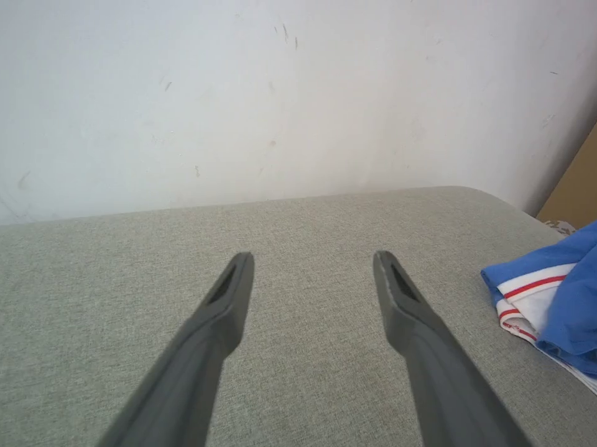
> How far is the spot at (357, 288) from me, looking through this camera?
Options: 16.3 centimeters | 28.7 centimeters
28.7 centimeters
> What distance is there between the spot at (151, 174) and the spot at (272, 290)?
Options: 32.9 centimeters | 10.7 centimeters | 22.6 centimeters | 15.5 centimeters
32.9 centimeters
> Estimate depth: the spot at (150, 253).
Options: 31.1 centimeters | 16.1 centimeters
31.1 centimeters
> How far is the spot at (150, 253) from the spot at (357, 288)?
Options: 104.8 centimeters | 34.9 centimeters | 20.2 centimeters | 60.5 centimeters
20.2 centimeters
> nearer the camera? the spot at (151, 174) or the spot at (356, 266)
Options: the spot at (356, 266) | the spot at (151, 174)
the spot at (356, 266)
